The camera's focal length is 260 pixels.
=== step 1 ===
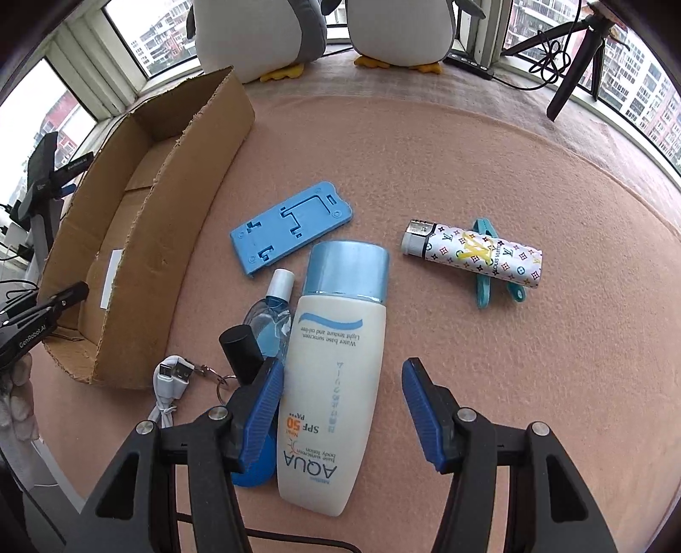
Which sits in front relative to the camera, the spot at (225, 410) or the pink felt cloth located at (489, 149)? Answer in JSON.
{"value": "spot at (225, 410)"}

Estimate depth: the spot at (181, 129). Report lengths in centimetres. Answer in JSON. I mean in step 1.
{"value_cm": 21.2}

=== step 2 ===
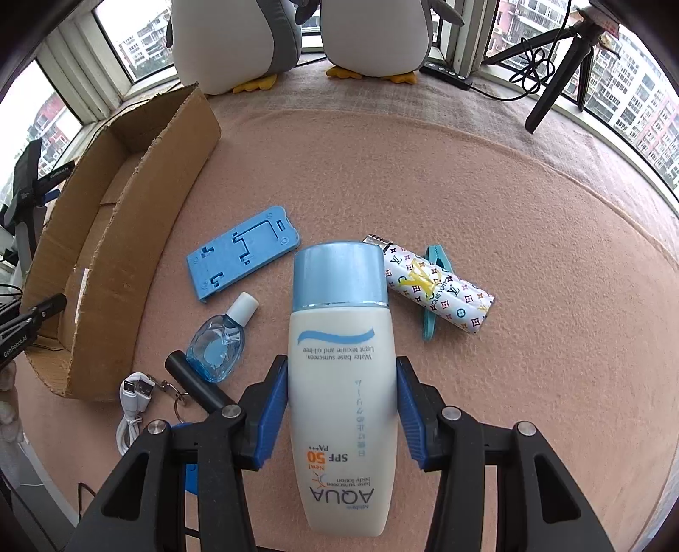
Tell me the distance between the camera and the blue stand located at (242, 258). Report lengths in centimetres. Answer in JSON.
{"value_cm": 16.1}

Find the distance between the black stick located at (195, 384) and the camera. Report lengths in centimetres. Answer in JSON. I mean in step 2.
{"value_cm": 13.0}

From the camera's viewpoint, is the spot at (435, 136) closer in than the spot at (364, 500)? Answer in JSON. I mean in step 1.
{"value": false}

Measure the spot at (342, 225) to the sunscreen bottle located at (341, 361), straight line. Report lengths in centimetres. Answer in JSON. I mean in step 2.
{"value_cm": 9.9}

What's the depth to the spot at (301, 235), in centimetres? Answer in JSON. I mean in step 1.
{"value_cm": 16.0}

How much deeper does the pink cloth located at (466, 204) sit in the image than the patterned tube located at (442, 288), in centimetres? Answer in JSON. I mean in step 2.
{"value_cm": 4.2}

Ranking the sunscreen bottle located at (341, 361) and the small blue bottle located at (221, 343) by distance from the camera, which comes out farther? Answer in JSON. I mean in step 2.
{"value": "small blue bottle"}

